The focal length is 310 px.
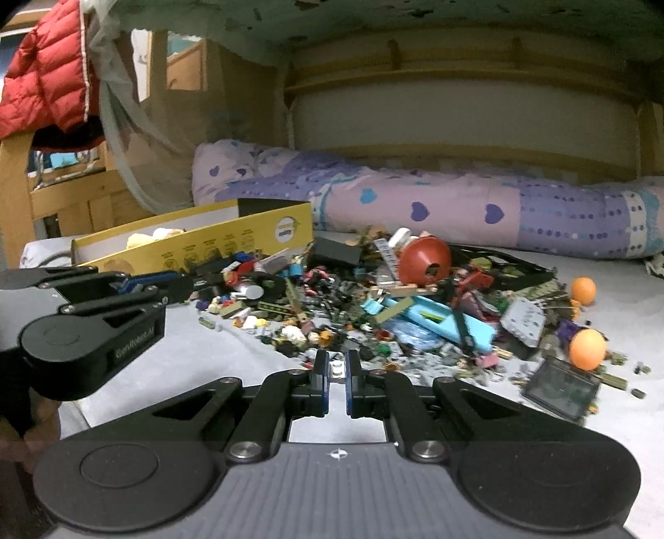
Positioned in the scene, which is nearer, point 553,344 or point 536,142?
point 553,344

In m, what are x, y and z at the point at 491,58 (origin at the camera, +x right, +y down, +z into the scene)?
(0.716, -1.064, 1.036)

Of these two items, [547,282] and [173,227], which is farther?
[173,227]

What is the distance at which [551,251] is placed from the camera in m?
0.546

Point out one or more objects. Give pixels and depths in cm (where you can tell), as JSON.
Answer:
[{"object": "red dome", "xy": [423, 261], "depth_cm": 34.8}, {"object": "small white brick", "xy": [337, 368]}, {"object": "light blue case", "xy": [440, 323], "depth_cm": 30.6}, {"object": "yellow cardboard box", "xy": [216, 242], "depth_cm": 52.7}]

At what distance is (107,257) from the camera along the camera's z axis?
378 millimetres

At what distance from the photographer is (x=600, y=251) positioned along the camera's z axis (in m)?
0.488

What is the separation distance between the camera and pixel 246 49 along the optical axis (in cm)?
111.8

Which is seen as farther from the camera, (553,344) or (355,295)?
(355,295)

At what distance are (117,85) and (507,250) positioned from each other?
1222 mm

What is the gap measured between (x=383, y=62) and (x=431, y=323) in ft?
4.904

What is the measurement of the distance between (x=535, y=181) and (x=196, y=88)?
4.417 ft

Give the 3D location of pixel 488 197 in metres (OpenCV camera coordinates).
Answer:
(0.320, -0.186, 0.593)

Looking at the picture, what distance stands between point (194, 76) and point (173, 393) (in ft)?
4.630

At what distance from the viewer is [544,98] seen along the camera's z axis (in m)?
1.013

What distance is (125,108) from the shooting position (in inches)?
28.63

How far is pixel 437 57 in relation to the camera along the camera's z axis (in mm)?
1146

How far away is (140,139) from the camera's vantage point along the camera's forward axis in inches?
33.53
